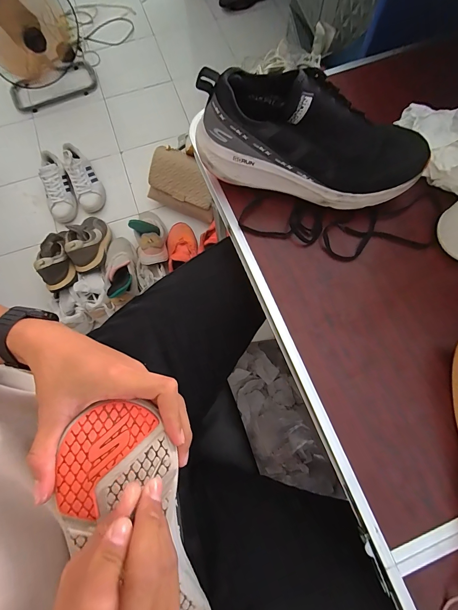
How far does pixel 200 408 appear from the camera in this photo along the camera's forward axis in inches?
18.87

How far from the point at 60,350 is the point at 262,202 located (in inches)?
11.37

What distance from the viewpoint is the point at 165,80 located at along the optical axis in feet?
4.130

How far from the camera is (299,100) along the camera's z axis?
12.86 inches

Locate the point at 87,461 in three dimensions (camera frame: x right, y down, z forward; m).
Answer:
(-0.106, 0.118, 0.230)

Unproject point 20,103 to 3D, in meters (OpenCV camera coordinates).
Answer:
(-0.824, -0.797, 1.206)

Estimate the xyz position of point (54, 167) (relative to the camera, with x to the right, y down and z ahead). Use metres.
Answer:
(-0.602, -0.474, 1.049)

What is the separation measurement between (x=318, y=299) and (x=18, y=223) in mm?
1133

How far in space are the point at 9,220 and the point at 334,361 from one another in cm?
120.3

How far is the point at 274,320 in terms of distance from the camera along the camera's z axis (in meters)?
0.382

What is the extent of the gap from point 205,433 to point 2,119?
146.7cm

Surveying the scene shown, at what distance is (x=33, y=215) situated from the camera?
1073mm

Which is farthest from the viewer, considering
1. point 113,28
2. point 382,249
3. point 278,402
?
point 113,28

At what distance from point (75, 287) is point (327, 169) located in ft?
2.570

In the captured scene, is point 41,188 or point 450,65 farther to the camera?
point 41,188

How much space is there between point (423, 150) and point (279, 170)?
173mm

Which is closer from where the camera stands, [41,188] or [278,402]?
[278,402]

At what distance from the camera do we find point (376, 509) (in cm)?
29.8

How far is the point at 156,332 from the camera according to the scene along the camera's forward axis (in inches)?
15.14

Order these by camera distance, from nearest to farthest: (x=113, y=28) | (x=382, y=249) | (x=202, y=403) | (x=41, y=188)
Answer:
(x=382, y=249) → (x=202, y=403) → (x=41, y=188) → (x=113, y=28)

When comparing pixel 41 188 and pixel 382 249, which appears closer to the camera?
pixel 382 249

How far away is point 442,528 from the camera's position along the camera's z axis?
293mm

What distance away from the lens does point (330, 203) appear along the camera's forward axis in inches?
15.12
